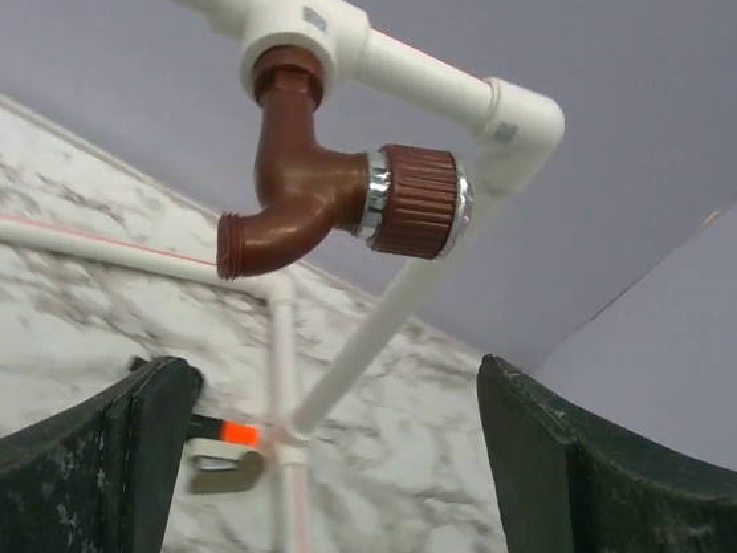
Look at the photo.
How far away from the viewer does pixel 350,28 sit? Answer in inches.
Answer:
Around 9.5 inches.
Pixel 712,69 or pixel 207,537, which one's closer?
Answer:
It's pixel 207,537.
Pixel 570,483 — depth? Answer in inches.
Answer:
It's roughly 3.3 inches from the lens.
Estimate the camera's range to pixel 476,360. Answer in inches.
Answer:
The camera is 30.6 inches from pixel 476,360.
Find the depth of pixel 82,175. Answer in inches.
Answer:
25.5 inches or so.
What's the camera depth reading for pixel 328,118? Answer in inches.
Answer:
That's 24.2 inches.
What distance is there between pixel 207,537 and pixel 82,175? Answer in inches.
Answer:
Estimated: 16.8 inches.
